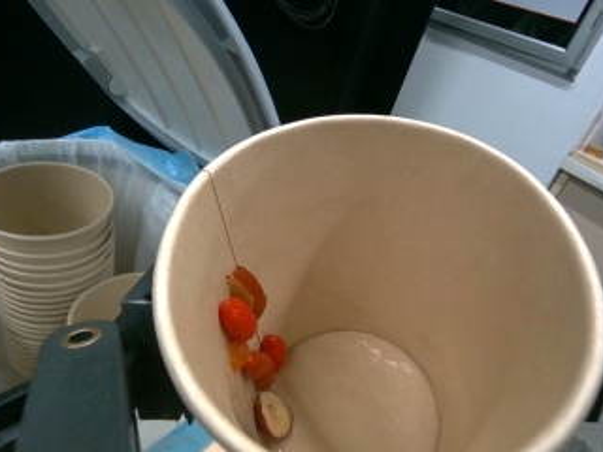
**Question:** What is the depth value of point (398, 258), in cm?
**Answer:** About 13.2 cm from the camera.

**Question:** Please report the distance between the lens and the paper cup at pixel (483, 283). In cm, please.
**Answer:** Depth: 10.0 cm.

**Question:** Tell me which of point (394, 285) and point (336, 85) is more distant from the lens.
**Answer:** Point (336, 85) sits farther back.

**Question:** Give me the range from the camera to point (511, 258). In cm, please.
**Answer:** I'd estimate 8.9 cm.

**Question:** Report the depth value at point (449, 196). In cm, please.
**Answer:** I'd estimate 10.1 cm.

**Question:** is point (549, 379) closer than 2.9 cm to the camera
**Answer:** no

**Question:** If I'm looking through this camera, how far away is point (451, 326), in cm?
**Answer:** Point (451, 326) sits about 12.2 cm away.

